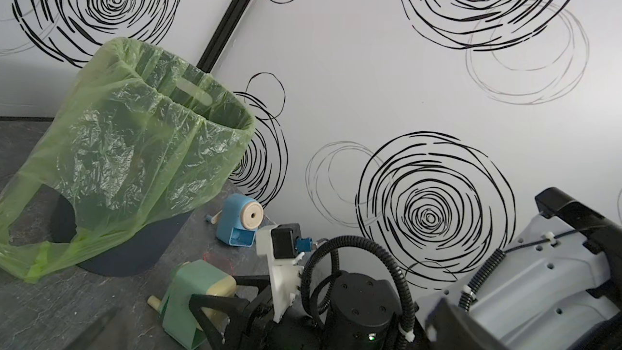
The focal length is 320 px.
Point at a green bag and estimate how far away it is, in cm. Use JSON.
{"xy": [140, 150], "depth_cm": 32.2}
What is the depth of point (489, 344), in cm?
7.3
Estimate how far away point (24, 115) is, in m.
0.594
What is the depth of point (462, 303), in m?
0.326
